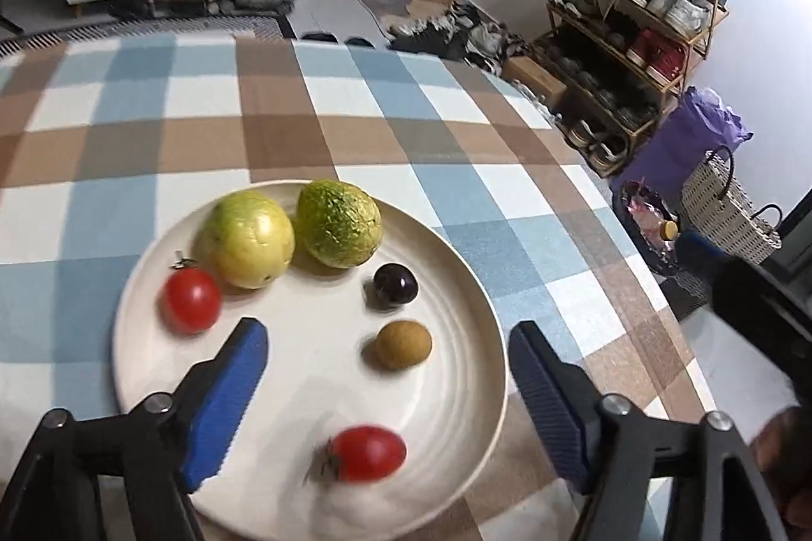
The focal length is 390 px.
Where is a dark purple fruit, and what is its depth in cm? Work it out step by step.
Pixel: (396, 286)
Endpoints: (385, 264), (405, 304)
Size in pixels = √((405 - 385)² + (304 - 264)²) = 45 px
Real size ≈ 2.8 cm
Depth = focal length × real size / size in pixels = 390 × 2.8 / 45 = 24.3 cm
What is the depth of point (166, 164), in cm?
27.4
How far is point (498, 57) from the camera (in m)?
1.923
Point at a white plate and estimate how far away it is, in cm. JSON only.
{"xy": [318, 387], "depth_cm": 20.7}
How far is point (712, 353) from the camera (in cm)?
111.6
